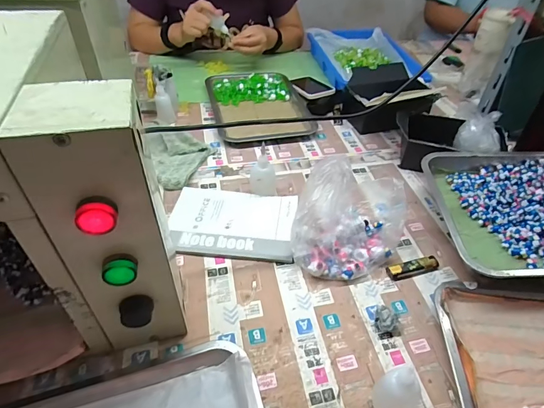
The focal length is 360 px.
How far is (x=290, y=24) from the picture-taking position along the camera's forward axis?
105.6 centimetres

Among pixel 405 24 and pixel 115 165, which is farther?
pixel 405 24

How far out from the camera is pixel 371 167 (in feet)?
2.285

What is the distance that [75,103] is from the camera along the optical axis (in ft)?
0.923

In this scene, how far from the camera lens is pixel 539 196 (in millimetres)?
543

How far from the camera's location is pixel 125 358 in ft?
1.385

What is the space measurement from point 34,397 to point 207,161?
16.95 inches

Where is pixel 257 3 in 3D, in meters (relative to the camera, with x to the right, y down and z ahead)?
(-0.038, -0.571, 1.044)

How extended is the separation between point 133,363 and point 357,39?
41.02 inches

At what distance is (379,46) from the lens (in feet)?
3.467

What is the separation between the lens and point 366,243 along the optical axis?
533 mm

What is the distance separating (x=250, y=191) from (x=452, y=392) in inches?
16.00

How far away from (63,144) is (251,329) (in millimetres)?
296

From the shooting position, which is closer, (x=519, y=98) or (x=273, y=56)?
(x=519, y=98)

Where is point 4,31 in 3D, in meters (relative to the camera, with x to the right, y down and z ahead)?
(-0.264, -0.171, 0.386)

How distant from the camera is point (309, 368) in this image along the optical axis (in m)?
0.413

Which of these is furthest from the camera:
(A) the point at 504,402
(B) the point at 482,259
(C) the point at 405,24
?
(C) the point at 405,24

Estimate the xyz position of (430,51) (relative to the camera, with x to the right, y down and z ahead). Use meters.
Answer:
(0.476, -0.459, 1.055)

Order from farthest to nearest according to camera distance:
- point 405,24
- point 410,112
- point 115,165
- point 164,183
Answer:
1. point 405,24
2. point 410,112
3. point 164,183
4. point 115,165

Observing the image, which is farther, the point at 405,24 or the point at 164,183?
the point at 405,24

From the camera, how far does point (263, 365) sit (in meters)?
0.416

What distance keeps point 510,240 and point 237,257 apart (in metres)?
0.407

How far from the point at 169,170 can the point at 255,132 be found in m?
0.201
